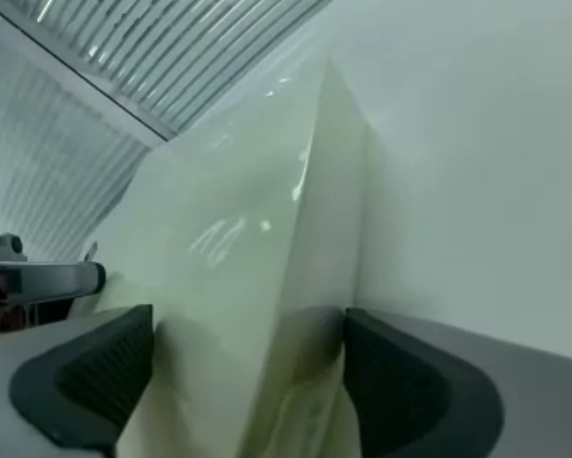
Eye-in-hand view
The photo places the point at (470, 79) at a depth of 13 centimetres.
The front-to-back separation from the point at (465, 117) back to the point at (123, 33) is 15 centimetres.
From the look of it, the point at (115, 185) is 49 centimetres from the camera.
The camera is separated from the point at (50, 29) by 23 centimetres.
